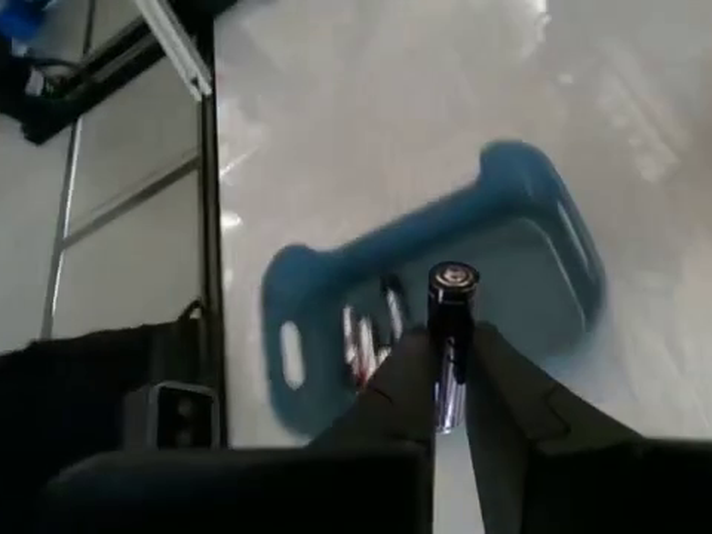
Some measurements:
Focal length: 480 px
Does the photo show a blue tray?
Yep.
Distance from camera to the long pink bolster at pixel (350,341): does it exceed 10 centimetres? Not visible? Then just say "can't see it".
can't see it
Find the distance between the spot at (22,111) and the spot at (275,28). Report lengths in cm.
32.4
